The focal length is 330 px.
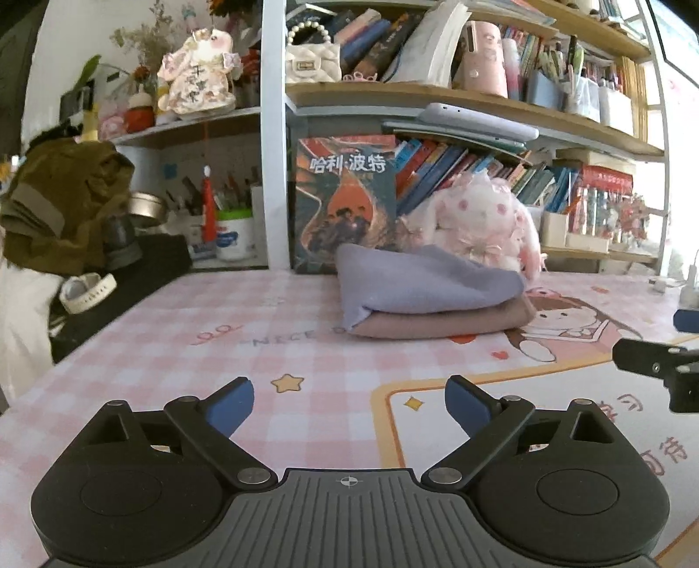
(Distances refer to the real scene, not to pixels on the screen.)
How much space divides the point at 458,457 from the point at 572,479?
2.8 cm

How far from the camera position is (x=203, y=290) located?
18.32 inches

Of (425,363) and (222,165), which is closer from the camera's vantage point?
(425,363)

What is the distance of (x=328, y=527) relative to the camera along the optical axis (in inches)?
1.85

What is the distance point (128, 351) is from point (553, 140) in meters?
0.932

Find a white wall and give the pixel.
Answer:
(78, 47)

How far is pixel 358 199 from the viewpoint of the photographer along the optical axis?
19.47 inches

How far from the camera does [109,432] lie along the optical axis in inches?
2.66

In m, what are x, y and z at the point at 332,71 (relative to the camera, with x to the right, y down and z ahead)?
(-0.031, -0.397, 0.462)

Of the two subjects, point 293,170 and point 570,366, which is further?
point 293,170

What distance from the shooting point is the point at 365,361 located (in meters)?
0.278

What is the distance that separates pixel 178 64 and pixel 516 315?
2.156 feet

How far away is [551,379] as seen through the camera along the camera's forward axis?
234mm

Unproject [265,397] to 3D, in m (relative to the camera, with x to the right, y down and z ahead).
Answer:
(-0.062, 0.070, 0.227)

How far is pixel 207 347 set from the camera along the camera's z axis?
0.979ft

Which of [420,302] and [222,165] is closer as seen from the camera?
[420,302]

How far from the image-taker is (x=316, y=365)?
27.0cm

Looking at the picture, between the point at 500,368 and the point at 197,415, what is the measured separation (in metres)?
0.247

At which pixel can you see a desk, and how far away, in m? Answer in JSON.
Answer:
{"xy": [183, 331], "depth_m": 0.328}
